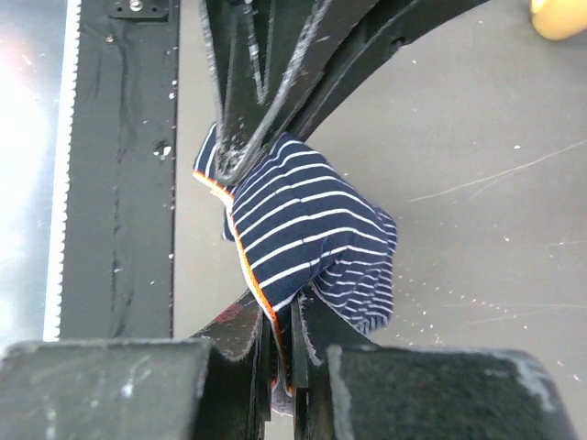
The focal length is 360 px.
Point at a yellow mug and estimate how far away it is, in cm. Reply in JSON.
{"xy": [557, 18], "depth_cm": 41.9}
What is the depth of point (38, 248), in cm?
37.5
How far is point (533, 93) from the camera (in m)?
0.439
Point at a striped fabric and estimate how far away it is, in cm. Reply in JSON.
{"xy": [300, 225], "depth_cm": 11.2}
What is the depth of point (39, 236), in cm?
37.7
